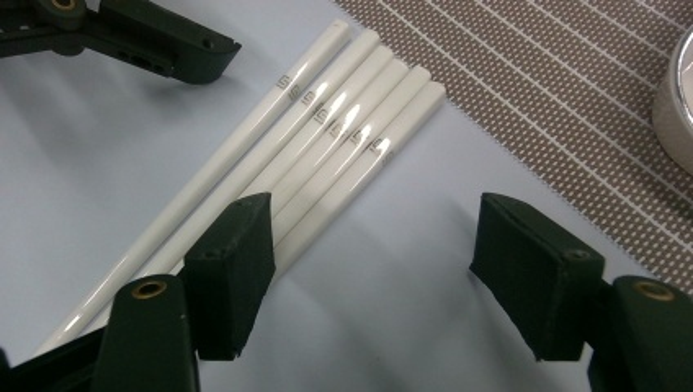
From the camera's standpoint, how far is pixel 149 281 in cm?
6.7

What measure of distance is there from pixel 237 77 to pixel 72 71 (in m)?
0.071

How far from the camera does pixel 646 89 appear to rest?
0.117 m

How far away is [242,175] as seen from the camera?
0.116 metres

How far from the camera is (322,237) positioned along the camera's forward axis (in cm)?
11.4

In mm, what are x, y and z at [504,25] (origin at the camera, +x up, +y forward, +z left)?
(62, 129, -58)

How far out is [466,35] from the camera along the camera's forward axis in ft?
0.425

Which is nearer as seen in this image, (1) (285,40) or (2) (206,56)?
(2) (206,56)

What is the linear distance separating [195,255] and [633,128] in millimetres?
133

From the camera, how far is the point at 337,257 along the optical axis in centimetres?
11.1

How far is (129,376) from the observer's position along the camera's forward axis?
0.157ft

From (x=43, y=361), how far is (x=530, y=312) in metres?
0.090

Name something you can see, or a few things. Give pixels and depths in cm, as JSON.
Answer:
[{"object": "glossy white ceramic chopsticks", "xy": [327, 138], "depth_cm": 11.6}]

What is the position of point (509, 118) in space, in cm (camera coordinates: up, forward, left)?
(2.6, 11.8, -5.5)

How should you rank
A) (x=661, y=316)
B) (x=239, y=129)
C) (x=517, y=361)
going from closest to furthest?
(x=661, y=316) < (x=517, y=361) < (x=239, y=129)

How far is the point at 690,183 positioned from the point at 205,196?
15.1 cm

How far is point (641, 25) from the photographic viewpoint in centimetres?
12.3

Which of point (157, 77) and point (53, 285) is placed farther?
point (157, 77)
